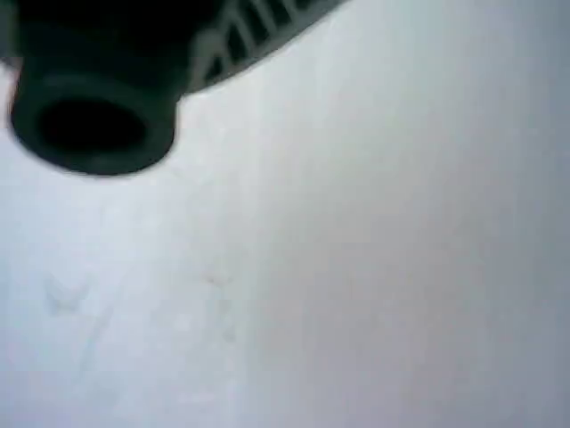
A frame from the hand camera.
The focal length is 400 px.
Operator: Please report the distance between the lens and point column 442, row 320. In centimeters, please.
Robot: 24.6 cm.
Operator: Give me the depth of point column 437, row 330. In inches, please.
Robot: 9.6 in.
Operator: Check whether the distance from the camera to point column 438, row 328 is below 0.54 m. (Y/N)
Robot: Y.
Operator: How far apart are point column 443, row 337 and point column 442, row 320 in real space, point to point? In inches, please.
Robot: 0.4 in.
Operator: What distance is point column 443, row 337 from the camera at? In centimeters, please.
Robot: 24.5 cm.
